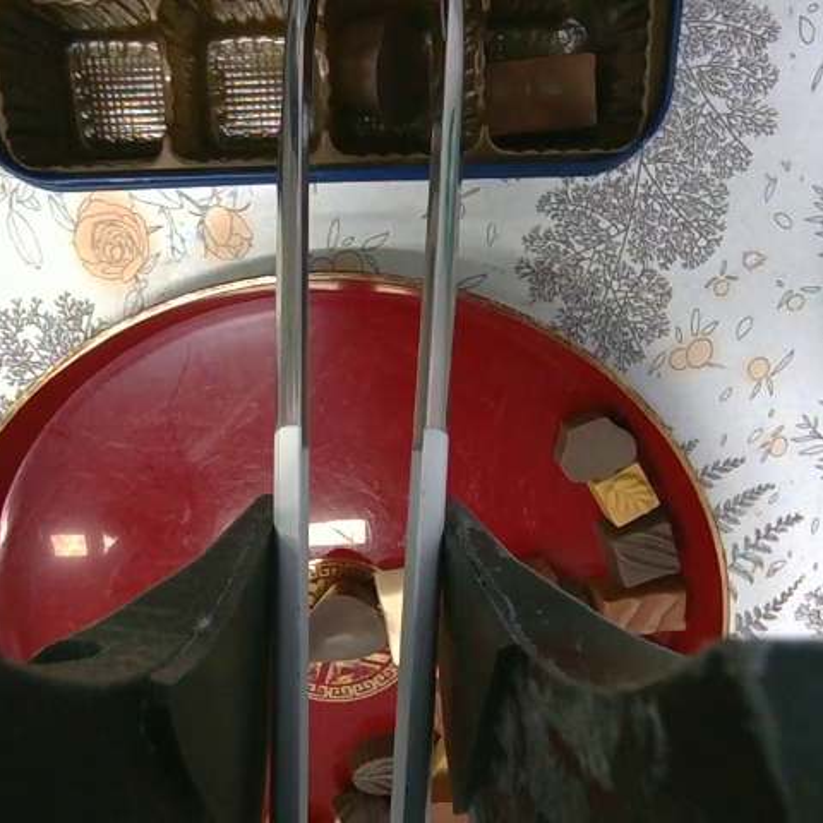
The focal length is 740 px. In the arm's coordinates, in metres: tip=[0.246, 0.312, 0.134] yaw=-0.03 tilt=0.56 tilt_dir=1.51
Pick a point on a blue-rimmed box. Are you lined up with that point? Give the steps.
Blue-rimmed box: pixel (122, 90)
Going straight down, the gripper lands at: (357, 361)
Error right in the picture ≈ -0.073 m
Error up in the picture ≈ 0.090 m
Picture right, in the arm's axes = (cos(yaw), sin(yaw)) = (cos(-0.03), sin(-0.03)) = (1.000, -0.030)
Picture up, in the arm's axes = (-sin(yaw), cos(yaw)) = (0.030, 1.000)
Move = error right × picture right + error up × picture up = -0.073 × (1.000, -0.030) + 0.090 × (0.030, 1.000) = (-0.070, 0.092) m
Goal = tip + move = (0.246, 0.312) + (-0.070, 0.092) = (0.176, 0.404) m
Distance to move = √((-0.070)² + 0.092²) = 0.116 m
Lined up (within 0.02 m)? 0.116 ≥ 0.02, so no
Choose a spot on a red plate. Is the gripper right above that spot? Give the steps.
Red plate: pixel (122, 467)
Going straight down, the gripper lands at: (357, 361)
Error right in the picture ≈ -0.090 m
Error up in the picture ≈ -0.041 m
Picture right, in the arm's axes = (cos(yaw), sin(yaw)) = (cos(-0.03), sin(-0.03)) = (1.000, -0.030)
Picture up, in the arm's axes = (-sin(yaw), cos(yaw)) = (0.030, 1.000)
Move = error right × picture right + error up × picture up = -0.090 × (1.000, -0.030) + (-0.041) × (0.030, 1.000) = (-0.091, -0.038) m
Goal = tip + move = (0.246, 0.312) + (-0.091, -0.038) = (0.155, 0.274) m
Distance to move = √((-0.091)² + (-0.038)²) = 0.099 m
Lined up (within 0.02 m)? 0.099 ≥ 0.02, so no
